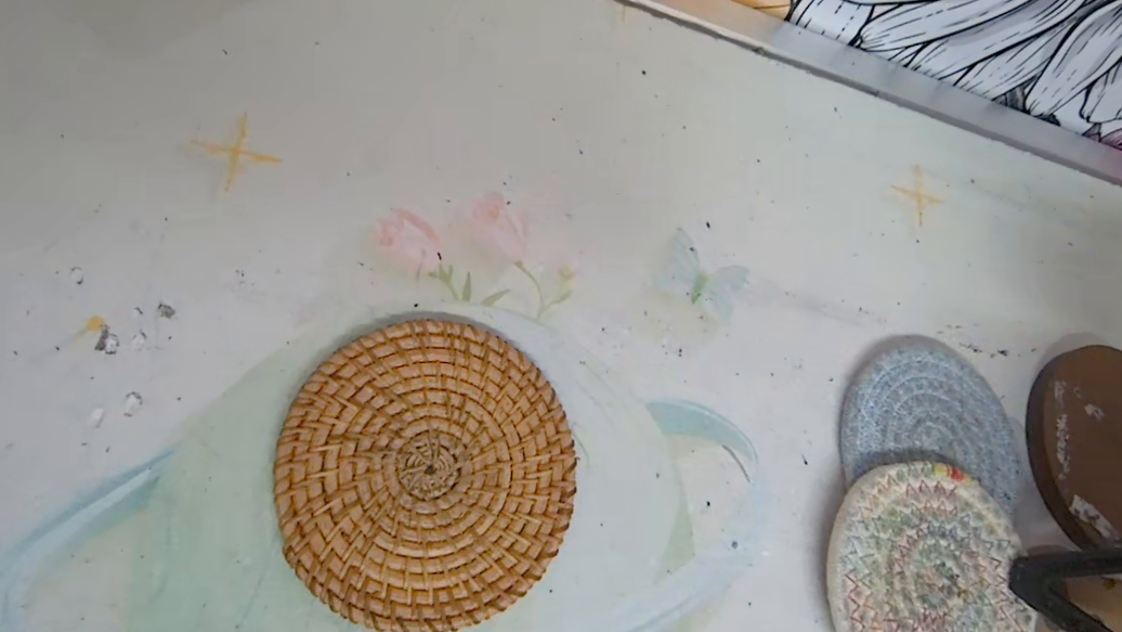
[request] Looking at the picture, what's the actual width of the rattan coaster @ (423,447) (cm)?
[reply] 10.5 cm or so.
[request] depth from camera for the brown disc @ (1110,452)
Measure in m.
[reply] Maybe 0.386 m.
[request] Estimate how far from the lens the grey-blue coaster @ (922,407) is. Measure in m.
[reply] Roughly 0.359 m from the viewpoint.
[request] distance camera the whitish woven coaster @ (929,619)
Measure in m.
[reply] I'd say 0.320 m.
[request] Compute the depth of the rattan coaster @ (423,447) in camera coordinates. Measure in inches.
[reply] The depth is 10.6 in.
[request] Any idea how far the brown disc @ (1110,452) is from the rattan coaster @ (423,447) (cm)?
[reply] Roughly 35.0 cm.
